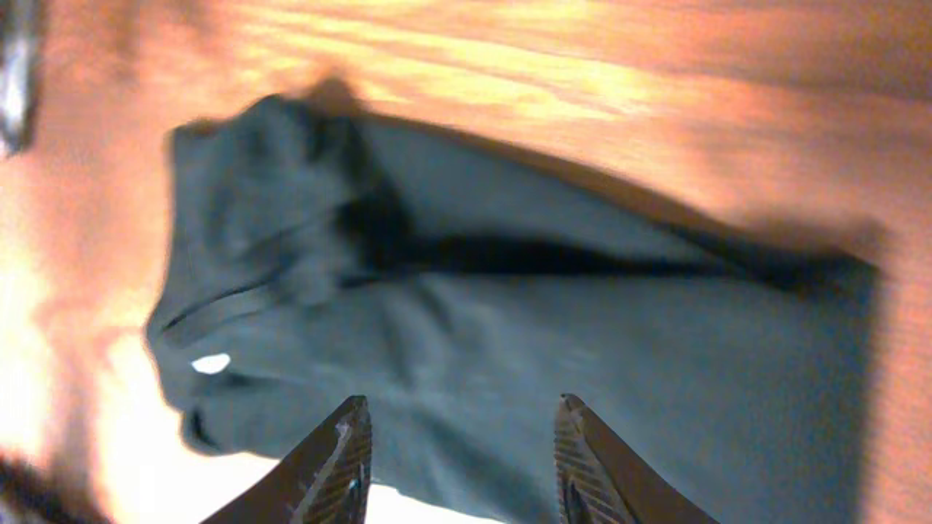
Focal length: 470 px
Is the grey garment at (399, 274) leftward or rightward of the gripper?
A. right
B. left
B. left

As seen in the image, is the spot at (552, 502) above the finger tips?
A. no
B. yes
A. no

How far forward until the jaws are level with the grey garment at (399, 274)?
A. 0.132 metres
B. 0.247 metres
A. 0.132 metres

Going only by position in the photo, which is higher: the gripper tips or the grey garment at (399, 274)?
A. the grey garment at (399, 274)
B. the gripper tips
A. the grey garment at (399, 274)

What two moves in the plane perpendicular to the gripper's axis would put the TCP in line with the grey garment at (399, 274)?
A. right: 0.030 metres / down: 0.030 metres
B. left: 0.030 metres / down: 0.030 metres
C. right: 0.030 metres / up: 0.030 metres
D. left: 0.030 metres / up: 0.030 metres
B. left: 0.030 metres / down: 0.030 metres

